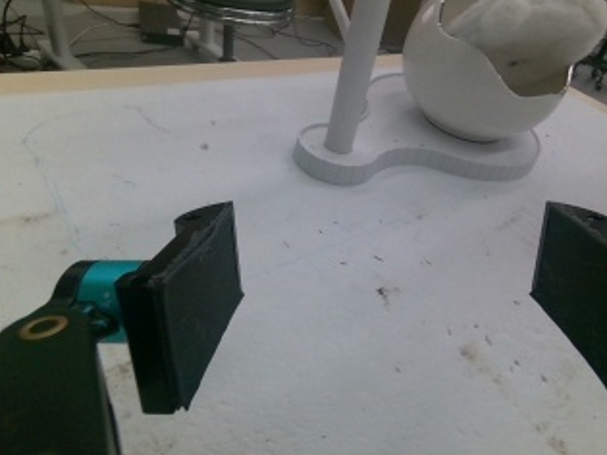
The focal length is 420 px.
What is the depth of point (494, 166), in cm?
33.2
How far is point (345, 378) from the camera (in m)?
0.178
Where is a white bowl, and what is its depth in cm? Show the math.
Position in the image: (463, 95)
Opposite edges: (411, 29), (537, 122)
Apparent size = sqrt((537 - 411)**2 + (122 - 29)**2) = 157 px
Physical size ~ 12.0 cm
Distance from the camera = focal length * physical size / apparent size = 420 * 12.0 / 157 = 32.1 cm
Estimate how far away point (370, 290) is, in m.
0.219
